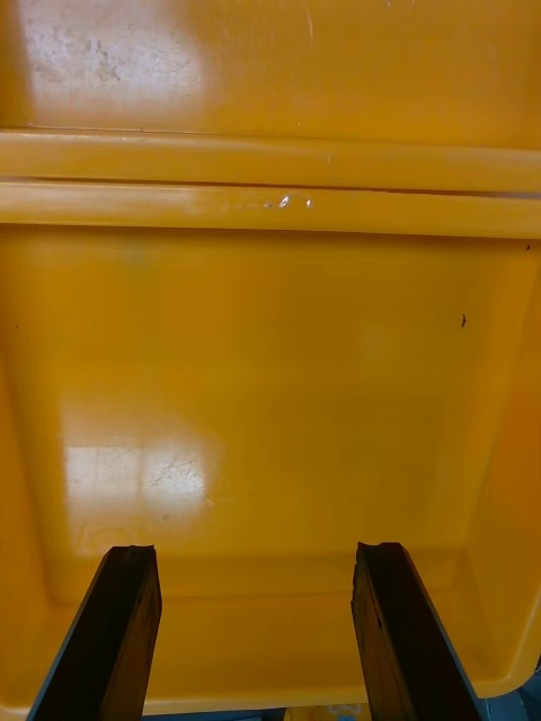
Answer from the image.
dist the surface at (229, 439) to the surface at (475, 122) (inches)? 9 inches
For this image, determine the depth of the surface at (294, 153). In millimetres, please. About 159 millimetres.
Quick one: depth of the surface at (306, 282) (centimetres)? Close to 24 centimetres.
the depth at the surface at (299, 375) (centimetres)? 26 centimetres or so.
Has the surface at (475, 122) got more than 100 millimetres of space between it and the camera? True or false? true
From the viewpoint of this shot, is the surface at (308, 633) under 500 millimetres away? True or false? true
